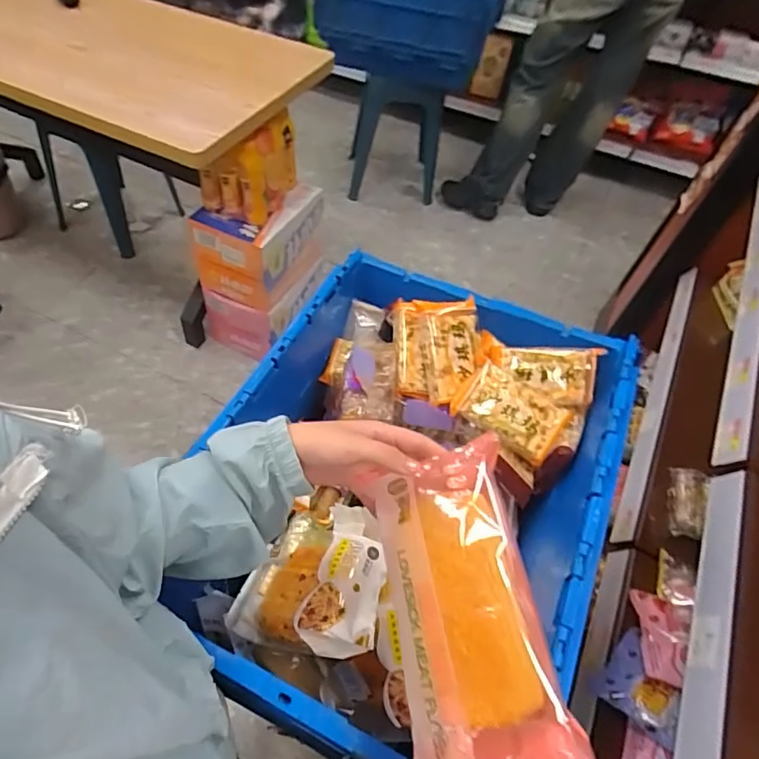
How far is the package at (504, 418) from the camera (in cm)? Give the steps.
Edge pixels: (468, 384), (559, 444)
Physical size ≈ 13.6 cm
Size in the image = √((559 - 468)² + (444 - 384)²) = 109 px
Focal length ≈ 520 px
Depth = focal length · physical size / size in the image = 520 · 13.6 / 109 = 64.9 cm
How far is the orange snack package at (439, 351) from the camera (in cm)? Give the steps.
Edge pixels: (434, 302), (434, 406)
Physical size ≈ 13.6 cm
Size in the image = 406 - 302 = 104 px
Depth = focal length · physical size / size in the image = 520 · 13.6 / 104 = 68.0 cm
